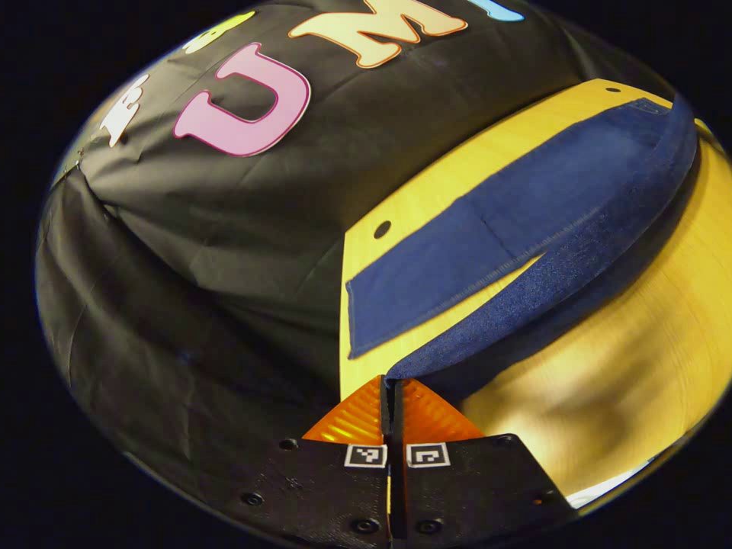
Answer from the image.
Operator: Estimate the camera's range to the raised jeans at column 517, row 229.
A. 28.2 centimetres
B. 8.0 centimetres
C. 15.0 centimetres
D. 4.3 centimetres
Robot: A
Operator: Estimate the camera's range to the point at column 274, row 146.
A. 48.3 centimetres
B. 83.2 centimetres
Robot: A
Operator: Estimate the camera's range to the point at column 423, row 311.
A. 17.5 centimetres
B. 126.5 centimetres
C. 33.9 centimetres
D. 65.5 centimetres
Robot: C
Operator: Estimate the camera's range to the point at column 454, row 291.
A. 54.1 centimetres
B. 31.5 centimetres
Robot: B
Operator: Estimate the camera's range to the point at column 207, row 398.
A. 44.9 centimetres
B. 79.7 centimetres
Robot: A
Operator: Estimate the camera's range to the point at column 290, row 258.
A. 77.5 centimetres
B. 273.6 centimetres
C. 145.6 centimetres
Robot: A
